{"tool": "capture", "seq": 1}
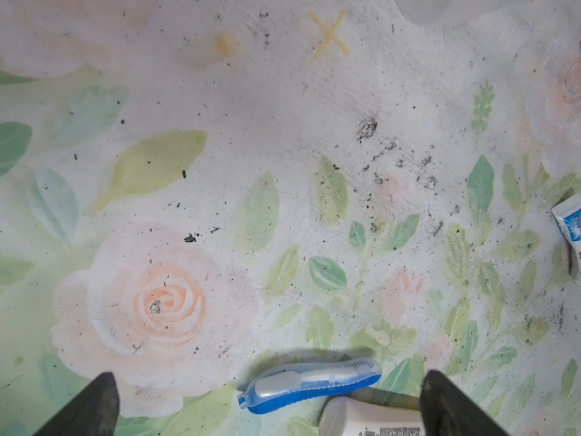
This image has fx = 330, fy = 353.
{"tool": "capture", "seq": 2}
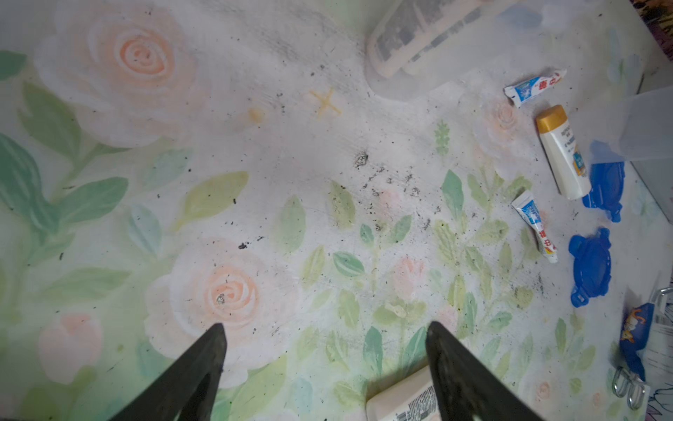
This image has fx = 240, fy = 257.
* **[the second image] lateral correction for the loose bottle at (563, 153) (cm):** right by 31
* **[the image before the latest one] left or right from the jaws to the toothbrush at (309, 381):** right
